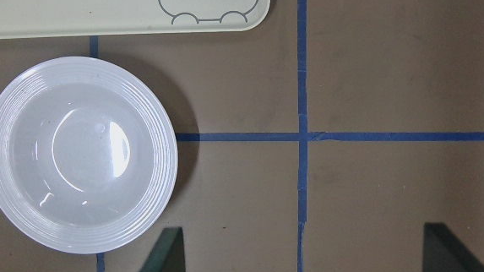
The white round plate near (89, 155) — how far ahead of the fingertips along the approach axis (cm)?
29.9 cm
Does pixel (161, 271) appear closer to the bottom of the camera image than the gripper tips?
Yes
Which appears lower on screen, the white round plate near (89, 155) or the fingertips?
The fingertips
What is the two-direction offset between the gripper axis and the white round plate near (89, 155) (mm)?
Left: 229 mm, down: 45 mm
